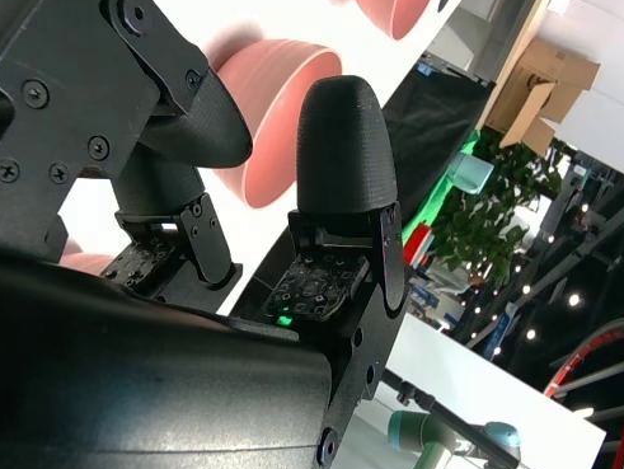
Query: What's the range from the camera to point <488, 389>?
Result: 2.00 m.
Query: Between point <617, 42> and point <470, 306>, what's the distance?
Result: 3.48 m.
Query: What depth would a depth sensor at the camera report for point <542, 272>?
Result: 4.87 m.
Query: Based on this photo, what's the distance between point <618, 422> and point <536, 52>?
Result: 3.29 m.
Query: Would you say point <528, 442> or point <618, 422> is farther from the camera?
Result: Point <618, 422>.
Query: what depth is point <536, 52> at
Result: 2.16 m.
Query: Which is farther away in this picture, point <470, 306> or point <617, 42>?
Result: Point <470, 306>.
